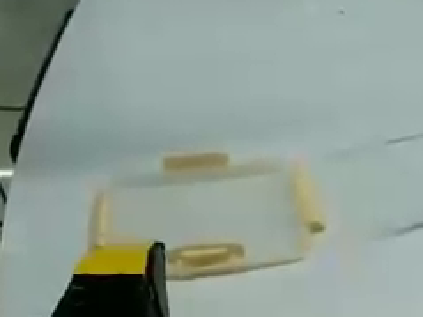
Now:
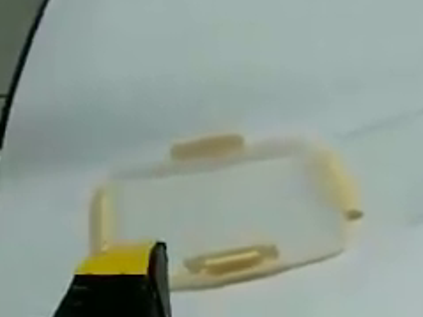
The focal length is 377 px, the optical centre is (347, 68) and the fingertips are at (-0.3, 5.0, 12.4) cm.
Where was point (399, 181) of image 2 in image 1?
[364, 201]
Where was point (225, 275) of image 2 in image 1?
[199, 268]
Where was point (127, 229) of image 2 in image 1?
[117, 226]
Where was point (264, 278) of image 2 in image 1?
[231, 275]
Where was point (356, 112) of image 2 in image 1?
[333, 138]
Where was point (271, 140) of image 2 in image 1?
[252, 160]
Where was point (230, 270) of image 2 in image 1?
[204, 263]
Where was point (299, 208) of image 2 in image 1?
[269, 218]
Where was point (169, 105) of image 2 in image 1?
[167, 125]
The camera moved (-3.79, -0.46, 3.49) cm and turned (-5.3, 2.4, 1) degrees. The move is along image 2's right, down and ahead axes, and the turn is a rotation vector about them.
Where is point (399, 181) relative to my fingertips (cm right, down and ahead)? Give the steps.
In image 1: (364, 201)
Lens distortion: small
Corrected for the turn = (364, 201) rotated by (5.3, -2.4, -1) degrees = (350, 163)
Shift in x = 350 − 399 = -49 px
Pixels from centre = 350 − 347 = 3 px
Depth = (focal length × move right − pixels from centre × move ahead) / shift = (377 × (-3.79) − 3 × 3.49) / (-49) = (-1428.83 − 10.47) / (-49) = -1439.3 / (-49) = 29.4 cm
Right of the camera ≈ 4.2 cm
Down from the camera ≈ 9.2 cm
From the fingertips = (right, down, depth) − fingertips = (4.2, 9.2, 29.4) − (-0.3, 5.0, 12.4) = (4.5, 4.2, 17.0) cm
Would the fingertips close on that exact spot? no
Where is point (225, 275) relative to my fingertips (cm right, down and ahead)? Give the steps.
In image 1: (199, 268)
Lens distortion: too large to triangulate
Estimated depth ≈ 20.6 cm
Right of the camera ≈ -7.9 cm
Down from the camera ≈ 13.3 cm
From the fingertips = (right, down, depth) − fingertips = (-7.9, 13.3, 20.6) − (-0.3, 5.0, 12.4) = (-7.6, 8.3, 8.2) cm
Would the fingertips close on that exact spot? no
